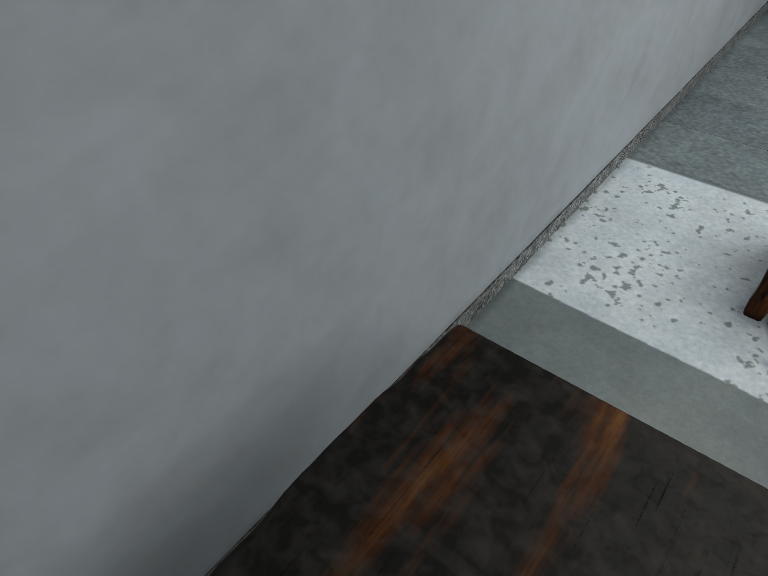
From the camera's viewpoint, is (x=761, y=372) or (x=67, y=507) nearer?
(x=67, y=507)

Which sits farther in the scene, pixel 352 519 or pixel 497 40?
pixel 497 40

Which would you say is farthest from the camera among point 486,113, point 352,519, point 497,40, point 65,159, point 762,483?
point 762,483

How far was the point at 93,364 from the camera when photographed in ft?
3.243

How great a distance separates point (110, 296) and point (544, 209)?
6.944ft

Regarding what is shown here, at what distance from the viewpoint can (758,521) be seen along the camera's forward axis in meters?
1.043

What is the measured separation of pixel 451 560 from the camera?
0.993 m

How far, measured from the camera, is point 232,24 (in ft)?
3.012

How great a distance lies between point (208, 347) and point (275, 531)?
0.400 metres

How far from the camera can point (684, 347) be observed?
2355 millimetres

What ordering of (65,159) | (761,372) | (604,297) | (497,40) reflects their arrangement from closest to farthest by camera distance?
1. (65,159)
2. (497,40)
3. (761,372)
4. (604,297)

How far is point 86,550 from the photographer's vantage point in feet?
3.860

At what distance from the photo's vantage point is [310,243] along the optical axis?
4.377ft

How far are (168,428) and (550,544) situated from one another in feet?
2.613

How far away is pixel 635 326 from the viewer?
2443 mm

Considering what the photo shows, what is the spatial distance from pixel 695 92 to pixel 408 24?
372.3 cm

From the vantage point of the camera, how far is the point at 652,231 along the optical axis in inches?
115.48

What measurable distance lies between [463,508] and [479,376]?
1.039 ft

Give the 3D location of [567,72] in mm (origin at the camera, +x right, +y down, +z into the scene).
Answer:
(691, -811, 2151)

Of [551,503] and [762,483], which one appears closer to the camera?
[551,503]

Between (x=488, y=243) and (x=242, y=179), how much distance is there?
1.368m

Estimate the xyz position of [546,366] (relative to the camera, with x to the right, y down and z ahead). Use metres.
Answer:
(0.649, 0.314, 2.283)

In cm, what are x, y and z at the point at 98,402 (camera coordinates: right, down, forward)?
(-51.7, 20.7, 103.4)
